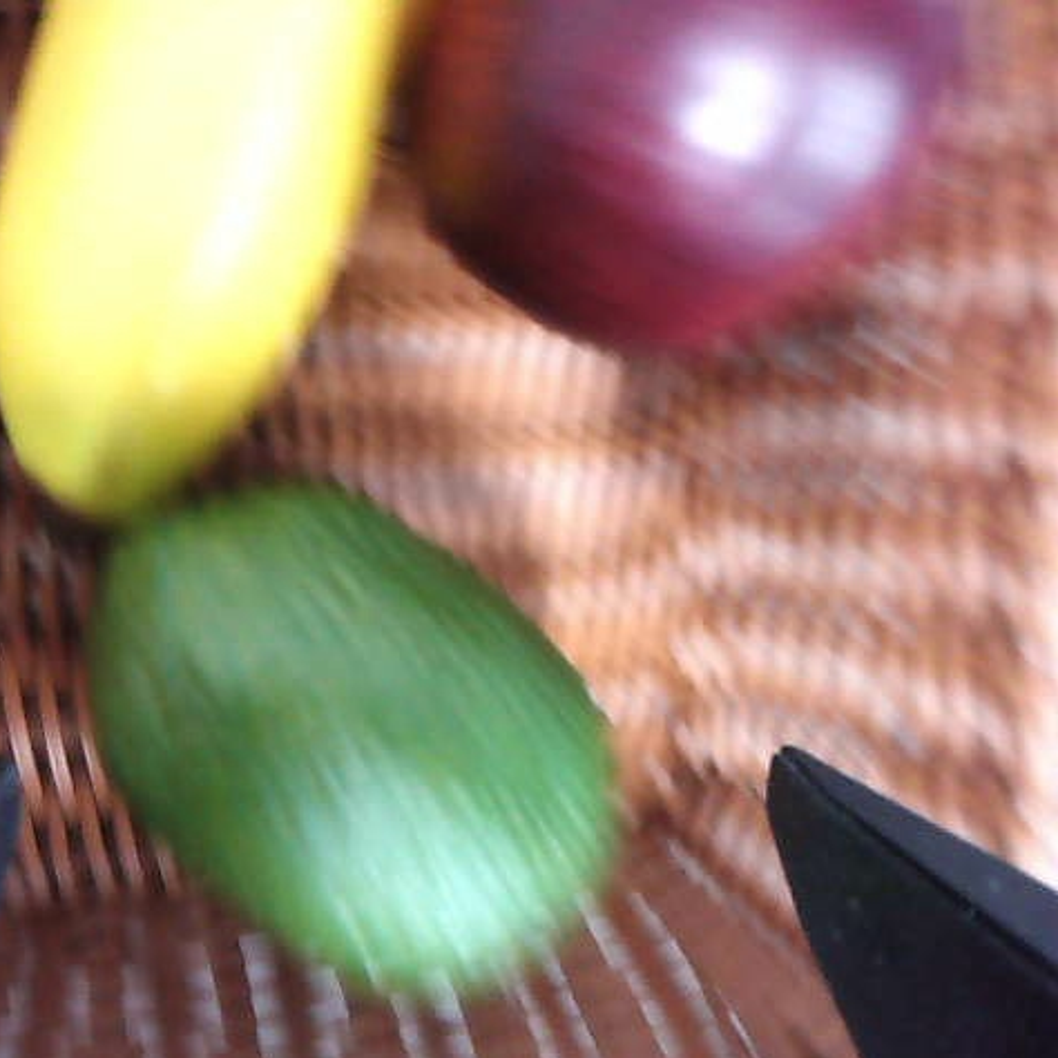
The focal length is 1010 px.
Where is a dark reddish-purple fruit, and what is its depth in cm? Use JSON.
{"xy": [684, 146], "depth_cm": 11.0}
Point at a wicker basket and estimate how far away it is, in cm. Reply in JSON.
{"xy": [782, 514], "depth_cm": 16.8}
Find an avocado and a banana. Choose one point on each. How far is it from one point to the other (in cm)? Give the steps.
Avocado: at (349, 735), depth: about 11.8 cm
Banana: at (170, 199), depth: about 11.4 cm
Difference in the image plane: about 6.4 cm
Depth difference = 11.8 - 11.4 = 0.4 cm
Total distance = sqrt(difference in the image plane^2 + depth difference^2) = sqrt(6.4^2 + 0.4^2) = 6.4 cm
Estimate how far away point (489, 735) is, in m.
0.123
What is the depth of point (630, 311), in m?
0.127
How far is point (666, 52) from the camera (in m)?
0.106
